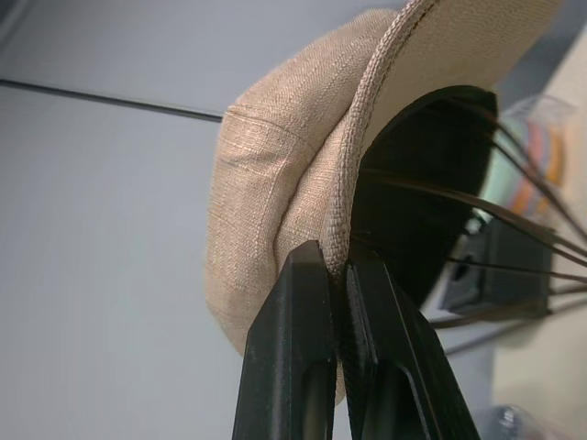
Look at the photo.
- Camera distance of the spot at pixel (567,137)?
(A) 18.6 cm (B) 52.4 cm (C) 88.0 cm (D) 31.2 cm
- (B) 52.4 cm
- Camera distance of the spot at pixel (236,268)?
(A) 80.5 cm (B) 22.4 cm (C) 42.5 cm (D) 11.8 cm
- (D) 11.8 cm
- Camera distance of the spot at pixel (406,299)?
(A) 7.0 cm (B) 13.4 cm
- (A) 7.0 cm
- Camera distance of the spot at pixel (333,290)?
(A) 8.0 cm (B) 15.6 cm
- (A) 8.0 cm
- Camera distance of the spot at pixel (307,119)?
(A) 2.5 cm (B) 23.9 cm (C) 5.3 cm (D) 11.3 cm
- (D) 11.3 cm
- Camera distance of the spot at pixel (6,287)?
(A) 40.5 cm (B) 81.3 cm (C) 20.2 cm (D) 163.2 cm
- (B) 81.3 cm
